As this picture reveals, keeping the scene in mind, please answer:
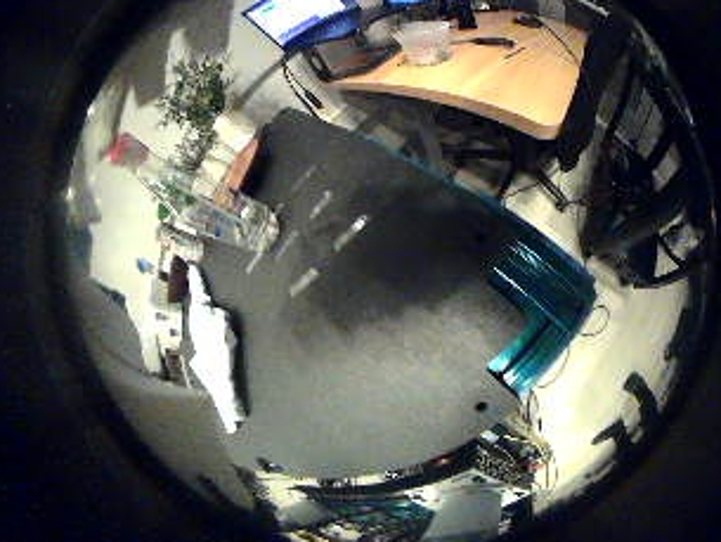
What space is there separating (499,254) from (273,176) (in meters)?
0.385

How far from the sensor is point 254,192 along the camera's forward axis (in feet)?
1.105

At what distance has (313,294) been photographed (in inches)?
7.42

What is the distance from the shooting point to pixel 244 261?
0.291m

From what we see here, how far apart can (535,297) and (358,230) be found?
167 mm

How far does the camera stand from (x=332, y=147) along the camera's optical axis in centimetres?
22.3

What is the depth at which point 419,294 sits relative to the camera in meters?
0.132

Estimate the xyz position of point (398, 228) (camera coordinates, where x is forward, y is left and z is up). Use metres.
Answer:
(0.149, -0.033, 0.037)

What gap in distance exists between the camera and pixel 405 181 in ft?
0.498

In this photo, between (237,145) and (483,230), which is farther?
(237,145)

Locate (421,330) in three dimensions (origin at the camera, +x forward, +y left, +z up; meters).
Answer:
(0.128, -0.045, -0.046)

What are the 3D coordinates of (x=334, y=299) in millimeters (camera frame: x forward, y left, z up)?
(174, 25, -28)

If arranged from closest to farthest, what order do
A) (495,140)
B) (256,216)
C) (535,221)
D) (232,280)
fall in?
1. (256,216)
2. (232,280)
3. (535,221)
4. (495,140)

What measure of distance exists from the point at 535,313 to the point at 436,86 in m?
0.328

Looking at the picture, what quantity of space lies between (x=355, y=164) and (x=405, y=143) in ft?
3.192

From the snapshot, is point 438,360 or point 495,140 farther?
point 495,140

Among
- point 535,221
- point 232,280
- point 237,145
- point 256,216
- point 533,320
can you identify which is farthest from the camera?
point 535,221

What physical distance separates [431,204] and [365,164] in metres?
0.101

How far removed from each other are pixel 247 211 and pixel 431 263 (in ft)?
0.721

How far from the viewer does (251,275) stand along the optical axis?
0.878 feet

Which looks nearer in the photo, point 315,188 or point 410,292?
point 410,292

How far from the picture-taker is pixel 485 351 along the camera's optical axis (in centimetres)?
10.3

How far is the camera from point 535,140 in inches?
10.75
